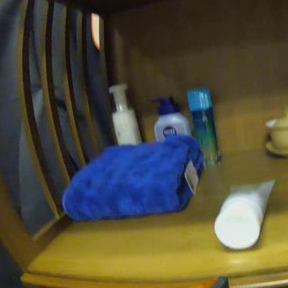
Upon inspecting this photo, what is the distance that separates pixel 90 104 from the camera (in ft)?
1.710

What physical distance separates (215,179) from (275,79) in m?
0.258

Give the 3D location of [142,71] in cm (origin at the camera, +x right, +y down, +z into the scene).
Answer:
(-1.5, -16.8, 58.2)

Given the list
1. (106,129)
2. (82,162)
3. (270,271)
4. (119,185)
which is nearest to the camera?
(270,271)

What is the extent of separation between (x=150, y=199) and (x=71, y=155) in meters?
0.183

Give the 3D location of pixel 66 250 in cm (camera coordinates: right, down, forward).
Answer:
(-11.3, 13.9, 32.6)

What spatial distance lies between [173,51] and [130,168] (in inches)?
11.65

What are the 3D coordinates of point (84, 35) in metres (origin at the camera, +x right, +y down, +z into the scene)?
(-0.142, -0.231, 0.510)

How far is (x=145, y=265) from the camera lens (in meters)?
0.251

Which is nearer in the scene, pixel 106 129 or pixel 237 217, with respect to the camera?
pixel 237 217

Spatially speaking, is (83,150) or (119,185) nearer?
(119,185)

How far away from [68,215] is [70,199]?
3.0 centimetres

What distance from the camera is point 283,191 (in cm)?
31.1

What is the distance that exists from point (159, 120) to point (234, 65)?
187mm

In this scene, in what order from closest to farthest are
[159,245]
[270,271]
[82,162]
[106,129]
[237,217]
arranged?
[270,271], [237,217], [159,245], [82,162], [106,129]

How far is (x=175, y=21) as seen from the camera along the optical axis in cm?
53.5

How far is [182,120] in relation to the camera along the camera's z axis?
526 millimetres

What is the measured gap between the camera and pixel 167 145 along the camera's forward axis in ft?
1.456

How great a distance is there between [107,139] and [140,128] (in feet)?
0.296

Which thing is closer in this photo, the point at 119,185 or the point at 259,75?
the point at 119,185

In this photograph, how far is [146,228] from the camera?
0.327 meters

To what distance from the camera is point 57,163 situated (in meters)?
0.423

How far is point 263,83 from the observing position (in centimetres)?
50.0
